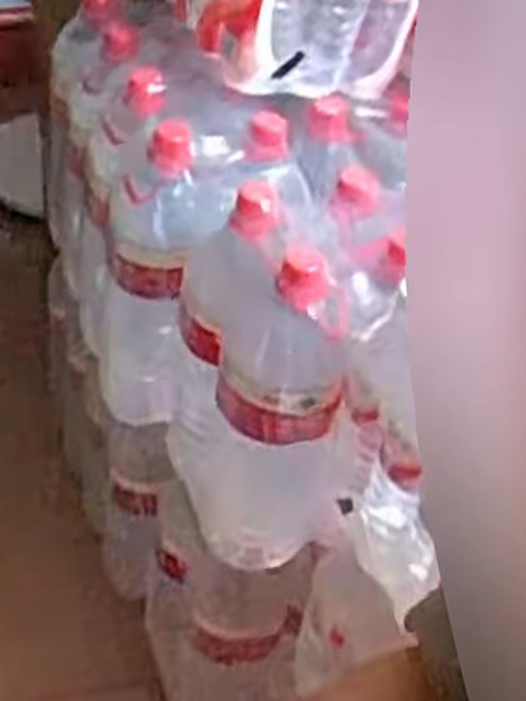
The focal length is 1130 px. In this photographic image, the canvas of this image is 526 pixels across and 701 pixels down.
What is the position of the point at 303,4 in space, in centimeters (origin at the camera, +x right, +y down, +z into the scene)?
(3.6, -31.2, 101.7)

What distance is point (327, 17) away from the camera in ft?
3.408

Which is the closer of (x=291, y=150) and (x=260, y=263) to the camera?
(x=260, y=263)

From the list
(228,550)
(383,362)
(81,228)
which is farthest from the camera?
(81,228)

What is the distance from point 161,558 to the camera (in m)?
1.181

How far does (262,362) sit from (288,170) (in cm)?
29.5

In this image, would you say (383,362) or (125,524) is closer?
(383,362)

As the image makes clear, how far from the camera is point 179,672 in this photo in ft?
4.136

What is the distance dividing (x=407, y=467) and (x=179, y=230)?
1.139 ft

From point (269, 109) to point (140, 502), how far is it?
0.460 meters

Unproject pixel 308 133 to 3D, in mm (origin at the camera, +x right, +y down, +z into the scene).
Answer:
(45, -214, 1114)

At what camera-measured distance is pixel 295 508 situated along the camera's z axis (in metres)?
1.027

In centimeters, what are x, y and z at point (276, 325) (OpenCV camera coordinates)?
(1.0, -1.9, 86.6)

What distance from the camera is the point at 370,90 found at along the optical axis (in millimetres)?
1119

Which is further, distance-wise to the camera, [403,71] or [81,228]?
[81,228]

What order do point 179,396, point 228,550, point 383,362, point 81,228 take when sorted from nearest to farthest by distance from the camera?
point 383,362, point 228,550, point 179,396, point 81,228

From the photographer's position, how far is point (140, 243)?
1.070 metres

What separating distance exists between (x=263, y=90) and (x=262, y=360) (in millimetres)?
326

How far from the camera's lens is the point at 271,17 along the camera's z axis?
3.324 feet

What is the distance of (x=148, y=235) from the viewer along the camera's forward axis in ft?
3.489

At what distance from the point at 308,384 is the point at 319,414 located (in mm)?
45

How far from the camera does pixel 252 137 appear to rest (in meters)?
1.045

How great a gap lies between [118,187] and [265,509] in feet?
1.079
